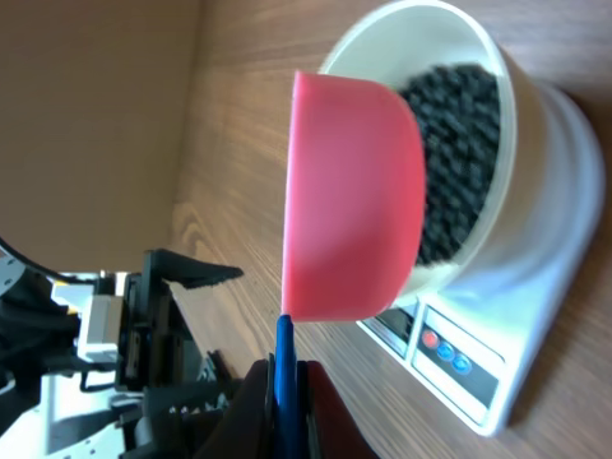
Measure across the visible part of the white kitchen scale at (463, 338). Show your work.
Actual span ≈ 18.9 cm
Edge pixels: (424, 384), (600, 154)
Apparent span = sqrt((600 - 424)^2 + (384 - 154)^2) = 290 px
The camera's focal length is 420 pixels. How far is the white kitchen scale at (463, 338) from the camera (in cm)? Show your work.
Distance = focal length * actual span / apparent span = 420 * 18.9 / 290 = 27.4 cm
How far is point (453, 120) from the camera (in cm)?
24.8
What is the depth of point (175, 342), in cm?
38.3
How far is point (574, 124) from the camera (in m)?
0.219
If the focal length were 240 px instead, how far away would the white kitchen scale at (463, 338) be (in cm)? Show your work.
Distance = focal length * actual span / apparent span = 240 * 18.9 / 290 = 15.6 cm
